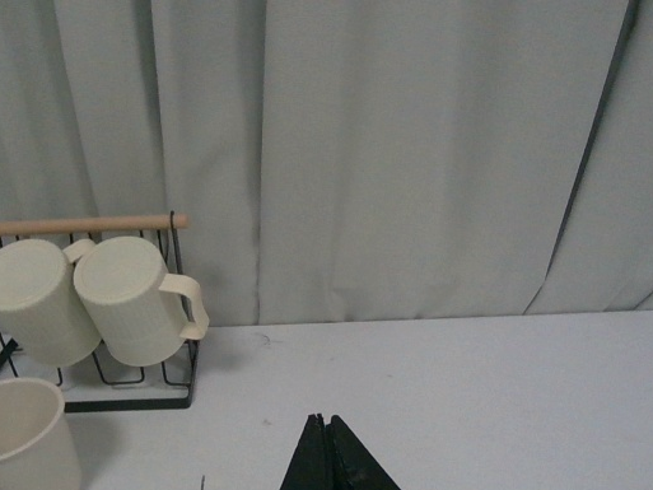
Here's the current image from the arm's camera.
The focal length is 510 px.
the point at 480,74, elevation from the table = 28.4 centimetres
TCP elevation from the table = 26.6 centimetres
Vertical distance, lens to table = 33.6 centimetres
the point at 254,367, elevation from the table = 0.0 centimetres
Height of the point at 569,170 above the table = 19.5 centimetres
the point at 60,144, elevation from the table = 23.1 centimetres
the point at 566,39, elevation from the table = 31.2 centimetres
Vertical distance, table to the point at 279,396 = 0.0 centimetres
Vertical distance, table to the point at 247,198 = 16.9 centimetres
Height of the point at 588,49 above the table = 30.4 centimetres
